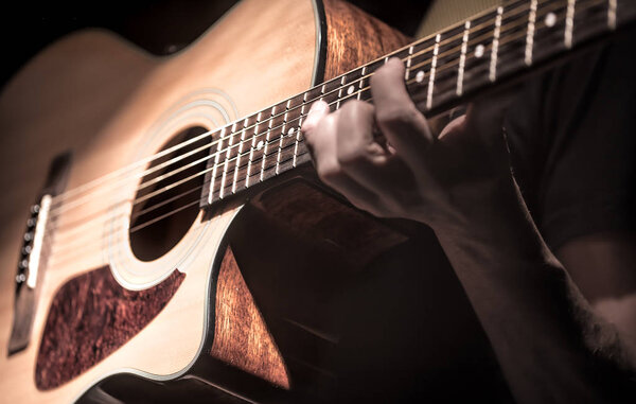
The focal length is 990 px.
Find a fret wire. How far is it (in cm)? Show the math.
Position in the image: (495, 46)
Edges: (492, 81), (499, 7)
Apparent size = √((499 − 492)² + (81 − 7)²) = 74 px
Physical size ≈ 4.0 cm
Distance = focal length × physical size / apparent size = 990 × 4.0 / 74 = 53.5 cm
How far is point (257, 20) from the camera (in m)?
0.77
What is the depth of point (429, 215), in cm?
60.4
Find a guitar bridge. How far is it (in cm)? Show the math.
Position in the image: (34, 257)
Edges: (11, 354), (57, 157)
Apparent size = √((57 − 11)² + (354 − 157)²) = 202 px
Physical size ≈ 17.4 cm
Distance = focal length × physical size / apparent size = 990 × 17.4 / 202 = 85.3 cm
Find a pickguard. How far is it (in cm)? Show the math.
Position in the image: (94, 322)
Edges: (35, 368), (177, 270)
Apparent size = √((177 − 35)² + (368 − 270)²) = 173 px
Physical size ≈ 13.1 cm
Distance = focal length × physical size / apparent size = 990 × 13.1 / 173 = 75.0 cm
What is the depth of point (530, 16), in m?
0.53
